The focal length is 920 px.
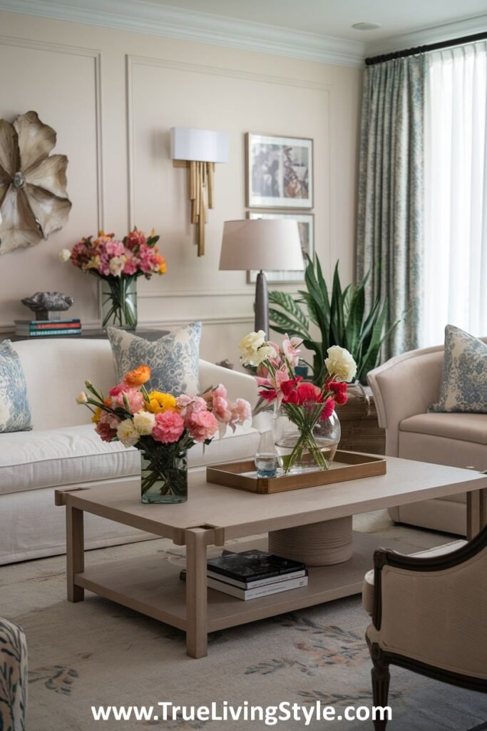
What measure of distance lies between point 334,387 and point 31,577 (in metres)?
1.39

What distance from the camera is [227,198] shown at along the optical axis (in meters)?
5.95

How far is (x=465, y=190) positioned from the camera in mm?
5953

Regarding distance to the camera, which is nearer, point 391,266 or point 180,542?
point 180,542

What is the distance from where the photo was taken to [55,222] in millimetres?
5215

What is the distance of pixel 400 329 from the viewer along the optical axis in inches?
248

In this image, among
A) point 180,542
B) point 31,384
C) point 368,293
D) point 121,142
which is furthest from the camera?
point 368,293

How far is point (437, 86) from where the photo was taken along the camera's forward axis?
607 cm

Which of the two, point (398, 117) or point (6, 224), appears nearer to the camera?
point (6, 224)

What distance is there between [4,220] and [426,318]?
285cm

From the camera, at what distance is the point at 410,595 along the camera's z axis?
213cm

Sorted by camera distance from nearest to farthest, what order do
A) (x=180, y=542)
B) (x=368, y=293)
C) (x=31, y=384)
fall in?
(x=180, y=542), (x=31, y=384), (x=368, y=293)

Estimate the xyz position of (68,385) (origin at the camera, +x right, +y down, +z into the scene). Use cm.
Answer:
(-86, 10, 456)

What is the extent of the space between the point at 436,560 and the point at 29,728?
1085mm

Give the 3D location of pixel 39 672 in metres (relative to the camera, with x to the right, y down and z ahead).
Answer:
(-0.58, 0.87, 2.63)

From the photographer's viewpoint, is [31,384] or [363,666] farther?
[31,384]

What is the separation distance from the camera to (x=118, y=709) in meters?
2.39

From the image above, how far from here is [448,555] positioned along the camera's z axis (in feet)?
6.73

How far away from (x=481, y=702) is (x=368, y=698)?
294 millimetres

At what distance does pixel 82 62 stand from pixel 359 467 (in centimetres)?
320

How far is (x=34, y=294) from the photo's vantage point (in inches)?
202

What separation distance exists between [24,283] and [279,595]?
2.81 meters

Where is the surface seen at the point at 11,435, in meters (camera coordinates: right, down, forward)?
(-1.00, 0.30, 3.97)
